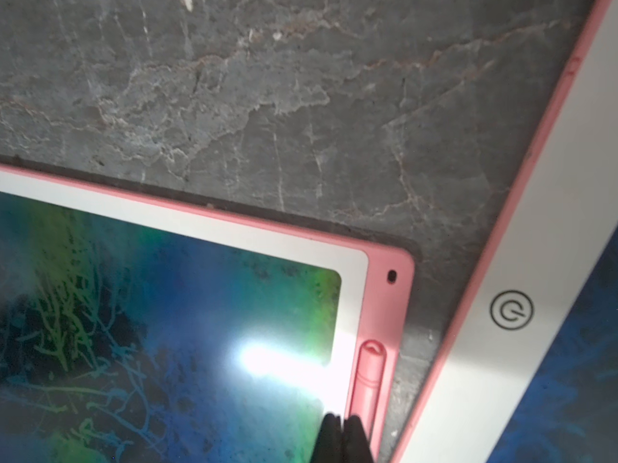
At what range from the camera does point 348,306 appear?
0.381 ft

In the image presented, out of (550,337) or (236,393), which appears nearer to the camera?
(550,337)

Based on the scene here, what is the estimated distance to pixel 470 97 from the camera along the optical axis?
9.3cm

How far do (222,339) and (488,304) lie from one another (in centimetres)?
10.4

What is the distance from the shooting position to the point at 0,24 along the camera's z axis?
0.151 metres

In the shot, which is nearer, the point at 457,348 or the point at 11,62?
the point at 457,348

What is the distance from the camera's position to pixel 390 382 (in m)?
0.115

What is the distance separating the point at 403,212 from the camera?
0.346 ft

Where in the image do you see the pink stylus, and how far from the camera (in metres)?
(369, 380), 0.117 metres

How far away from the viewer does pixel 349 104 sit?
10.6 centimetres

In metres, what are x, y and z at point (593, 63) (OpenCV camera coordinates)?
(0.077, -0.042, 0.079)

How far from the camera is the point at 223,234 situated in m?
0.130

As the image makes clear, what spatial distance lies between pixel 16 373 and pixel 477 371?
9.00 inches

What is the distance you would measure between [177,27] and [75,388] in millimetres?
166

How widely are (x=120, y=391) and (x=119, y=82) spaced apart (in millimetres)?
129

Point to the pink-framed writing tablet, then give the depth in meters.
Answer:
(143, 212), 0.141 meters

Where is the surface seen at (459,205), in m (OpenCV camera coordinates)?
(0.049, -0.008, 0.099)

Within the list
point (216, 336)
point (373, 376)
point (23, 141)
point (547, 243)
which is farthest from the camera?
point (23, 141)

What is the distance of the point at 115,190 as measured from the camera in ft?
0.476
